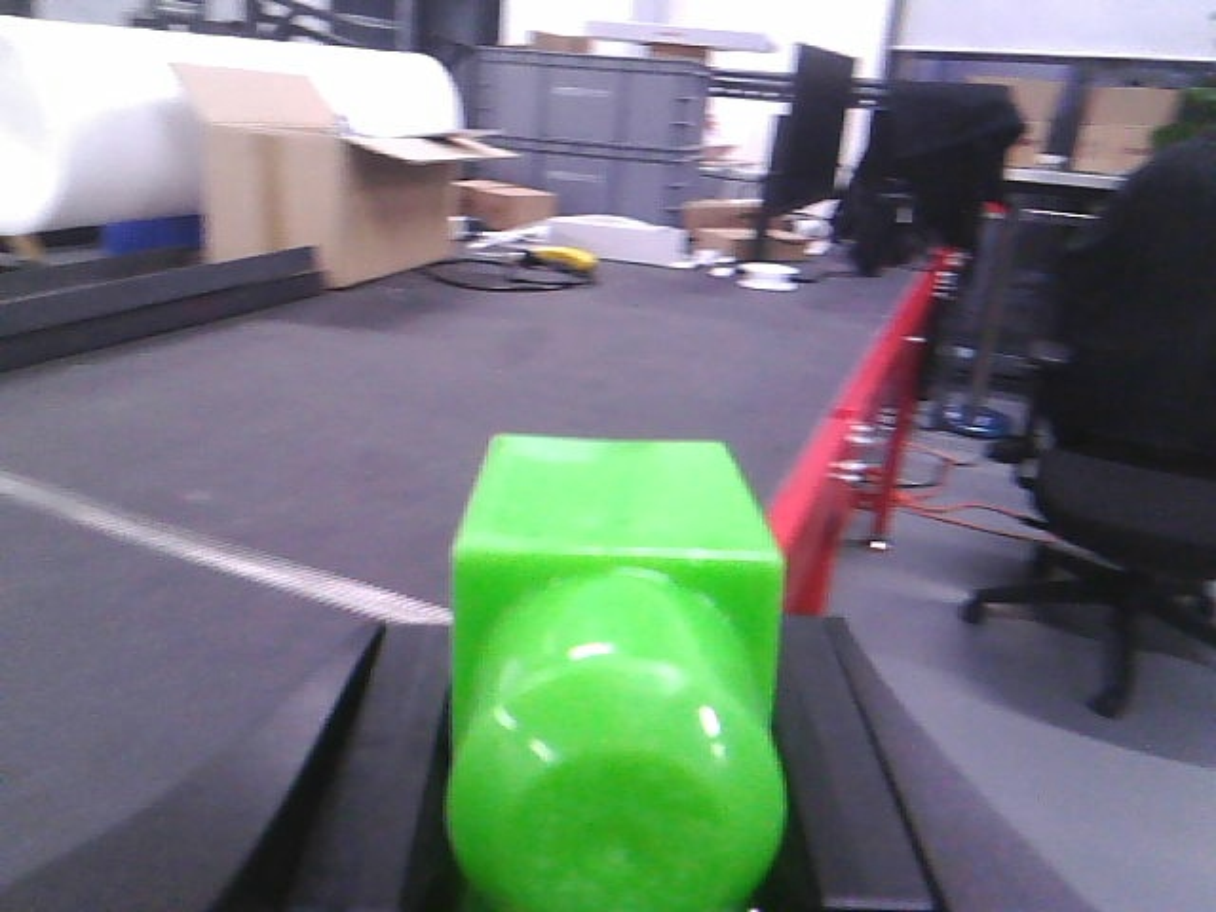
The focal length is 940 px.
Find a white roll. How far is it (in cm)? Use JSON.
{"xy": [114, 133], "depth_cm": 167.6}
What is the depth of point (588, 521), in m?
0.101
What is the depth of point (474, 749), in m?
0.084
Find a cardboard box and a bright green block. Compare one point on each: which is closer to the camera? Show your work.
Cardboard box: at (325, 190), depth ≈ 158.8 cm
Bright green block: at (618, 629), depth ≈ 8.8 cm
Comparison: 8.8 < 158.8
Answer: bright green block
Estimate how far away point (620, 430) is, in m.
1.056
